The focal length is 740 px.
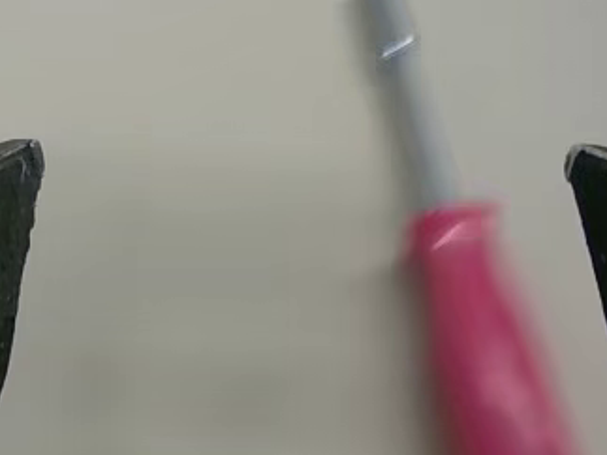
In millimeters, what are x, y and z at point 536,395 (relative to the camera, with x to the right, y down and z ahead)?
(45, 33, 145)

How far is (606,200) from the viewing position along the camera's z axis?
92mm

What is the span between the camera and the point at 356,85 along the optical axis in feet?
0.703

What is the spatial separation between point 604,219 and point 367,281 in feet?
0.280

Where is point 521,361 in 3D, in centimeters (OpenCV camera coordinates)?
(4.3, 2.7, 14.9)

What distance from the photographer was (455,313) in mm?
156

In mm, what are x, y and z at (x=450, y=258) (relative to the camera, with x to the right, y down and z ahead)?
(33, 7, 166)

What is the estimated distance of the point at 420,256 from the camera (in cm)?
17.3

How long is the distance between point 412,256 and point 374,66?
2.72 inches

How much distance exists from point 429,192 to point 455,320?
42 millimetres

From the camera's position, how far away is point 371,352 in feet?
0.533

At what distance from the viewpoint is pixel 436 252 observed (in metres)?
0.169

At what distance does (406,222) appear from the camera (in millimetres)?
183

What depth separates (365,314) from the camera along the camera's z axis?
0.168 metres

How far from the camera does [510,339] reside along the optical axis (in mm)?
152
